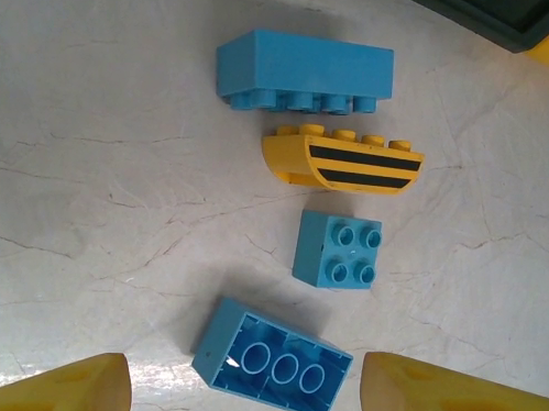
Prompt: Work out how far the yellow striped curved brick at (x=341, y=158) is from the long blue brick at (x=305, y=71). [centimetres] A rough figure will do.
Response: ~4 cm.

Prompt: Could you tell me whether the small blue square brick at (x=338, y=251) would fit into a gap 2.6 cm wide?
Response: Nope.

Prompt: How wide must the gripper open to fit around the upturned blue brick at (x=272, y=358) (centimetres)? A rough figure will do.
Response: ~3 cm.

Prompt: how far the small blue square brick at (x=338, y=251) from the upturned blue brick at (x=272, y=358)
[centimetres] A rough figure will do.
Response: ~5 cm.

